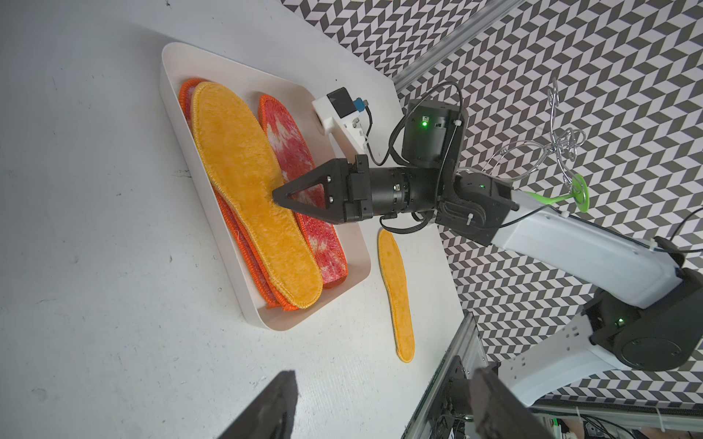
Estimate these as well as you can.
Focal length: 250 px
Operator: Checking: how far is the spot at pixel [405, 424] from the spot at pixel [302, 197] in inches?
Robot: 15.4
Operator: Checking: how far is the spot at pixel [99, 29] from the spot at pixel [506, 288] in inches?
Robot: 36.2
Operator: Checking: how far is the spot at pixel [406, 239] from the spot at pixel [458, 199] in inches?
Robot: 13.0
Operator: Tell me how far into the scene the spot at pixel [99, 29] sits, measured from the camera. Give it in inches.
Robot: 8.9
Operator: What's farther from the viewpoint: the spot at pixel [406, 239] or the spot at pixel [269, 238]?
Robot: spot at pixel [406, 239]
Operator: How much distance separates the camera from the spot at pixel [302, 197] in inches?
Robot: 12.5
